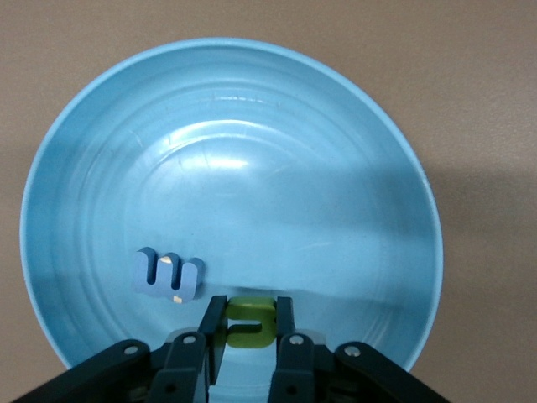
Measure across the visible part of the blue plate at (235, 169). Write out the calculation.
Physical span ≈ 18.8 cm
Opposite edges: (23, 201), (436, 206)
Span in pixels = √((436 - 23)² + (206 - 201)²) = 413 px
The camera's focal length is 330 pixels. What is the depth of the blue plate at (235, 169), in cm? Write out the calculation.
Distance from the camera = focal length × physical span / span in pixels = 330 × 18.8 / 413 = 15.0 cm
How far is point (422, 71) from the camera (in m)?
0.153
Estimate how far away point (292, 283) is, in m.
0.168
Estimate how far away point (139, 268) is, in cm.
17.1
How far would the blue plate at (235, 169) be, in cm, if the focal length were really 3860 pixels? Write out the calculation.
Distance from the camera = focal length × physical span / span in pixels = 3860 × 18.8 / 413 = 175.7 cm
